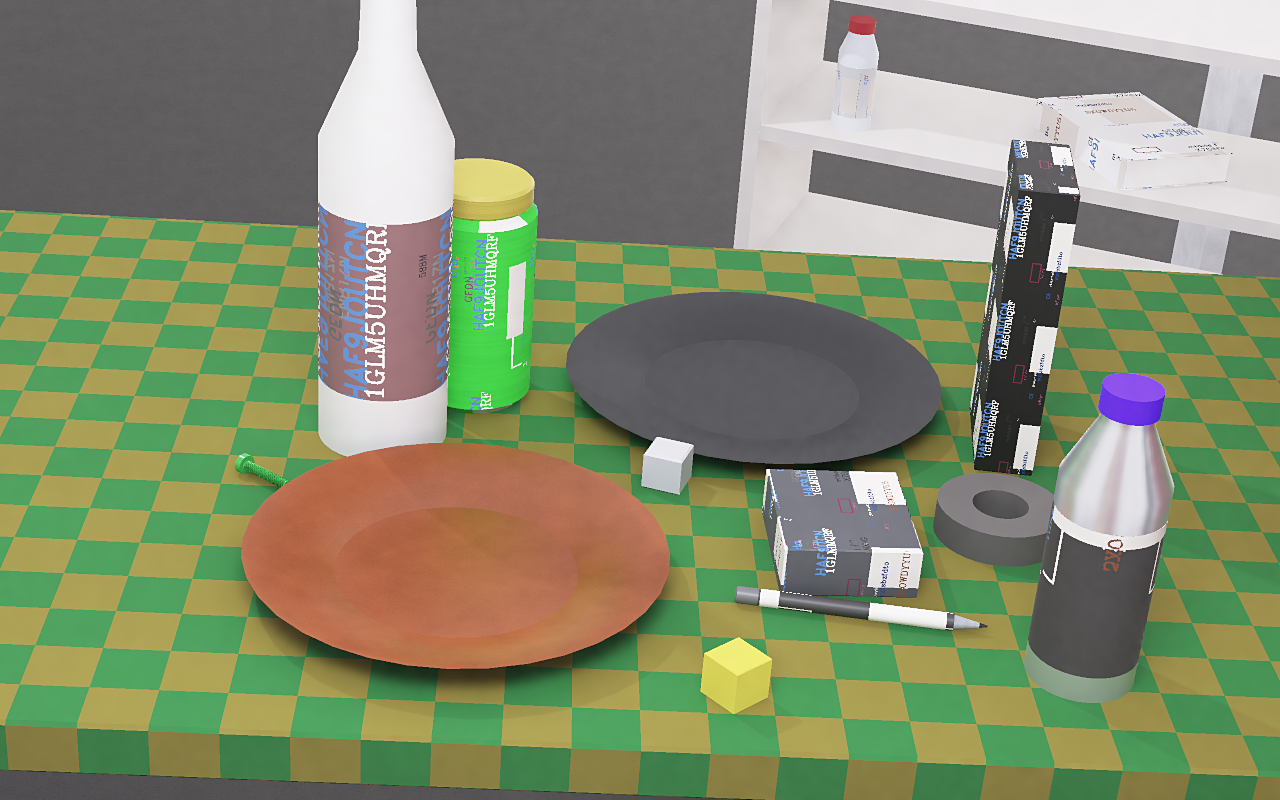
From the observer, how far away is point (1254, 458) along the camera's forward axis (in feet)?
4.37

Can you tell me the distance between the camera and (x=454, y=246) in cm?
126.0

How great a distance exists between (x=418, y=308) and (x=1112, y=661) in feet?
1.41

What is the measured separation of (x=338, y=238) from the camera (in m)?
1.20

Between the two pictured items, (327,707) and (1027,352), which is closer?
(327,707)

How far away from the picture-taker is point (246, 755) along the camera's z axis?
1.03 m

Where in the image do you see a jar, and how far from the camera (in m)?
(491, 285), 1.271 m

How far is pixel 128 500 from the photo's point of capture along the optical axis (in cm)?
119.9

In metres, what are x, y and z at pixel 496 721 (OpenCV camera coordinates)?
(-0.069, 0.155, 1.041)

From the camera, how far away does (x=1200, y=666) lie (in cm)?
112.4

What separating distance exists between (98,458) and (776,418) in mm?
406

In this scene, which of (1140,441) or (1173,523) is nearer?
(1140,441)

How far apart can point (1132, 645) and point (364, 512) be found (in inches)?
16.47

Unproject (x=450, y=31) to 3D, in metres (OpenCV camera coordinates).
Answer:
(-0.427, -0.831, 4.865)

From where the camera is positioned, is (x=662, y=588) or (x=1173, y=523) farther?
(x=1173, y=523)

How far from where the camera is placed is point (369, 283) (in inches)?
47.37

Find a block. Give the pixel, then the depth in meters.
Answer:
[667, 465], 1.238 meters

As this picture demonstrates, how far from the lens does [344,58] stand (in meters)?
4.66

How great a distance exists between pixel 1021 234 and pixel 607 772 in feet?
1.32
